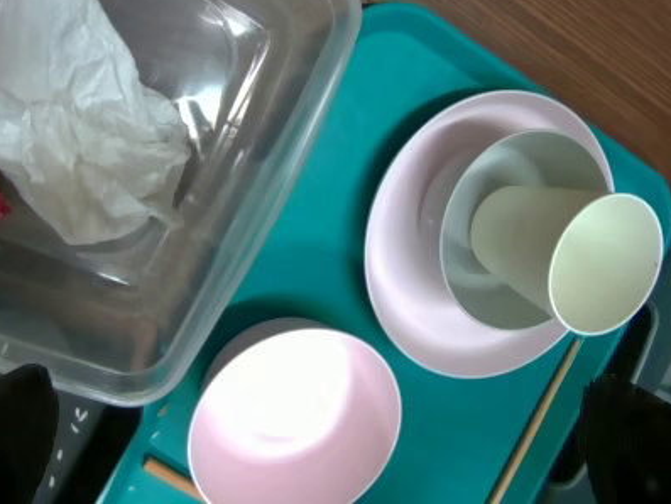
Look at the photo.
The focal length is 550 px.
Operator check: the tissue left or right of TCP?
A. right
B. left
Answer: B.
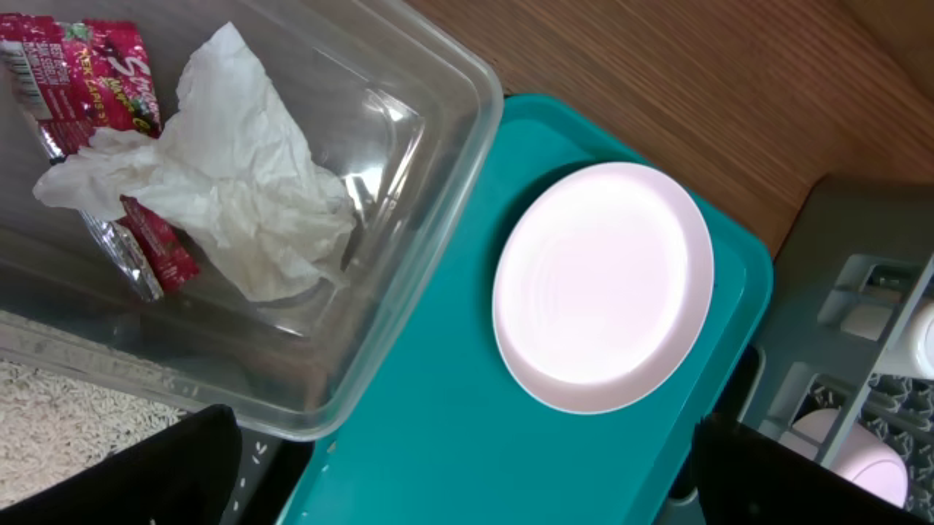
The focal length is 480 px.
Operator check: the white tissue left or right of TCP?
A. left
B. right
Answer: A.
